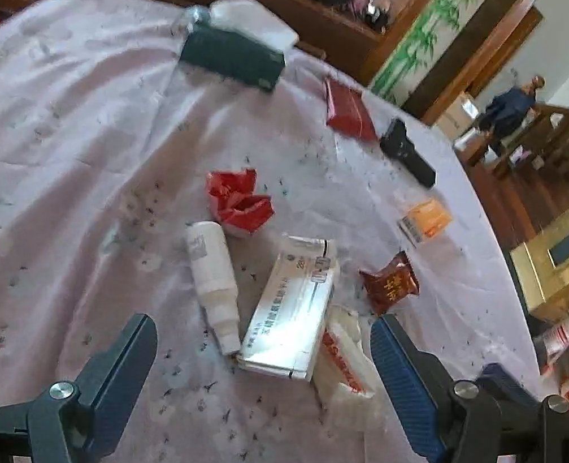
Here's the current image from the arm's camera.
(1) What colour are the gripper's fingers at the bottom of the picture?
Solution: The gripper's fingers are black.
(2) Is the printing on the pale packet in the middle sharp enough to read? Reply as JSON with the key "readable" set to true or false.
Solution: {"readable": false}
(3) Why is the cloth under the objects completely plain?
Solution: It isn't plain; it has a pale pattern.
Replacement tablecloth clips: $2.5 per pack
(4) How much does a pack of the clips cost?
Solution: $2.5 per pack
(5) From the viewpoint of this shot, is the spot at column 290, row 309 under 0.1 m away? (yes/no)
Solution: No
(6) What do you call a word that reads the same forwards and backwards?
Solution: It is called a palindrome.
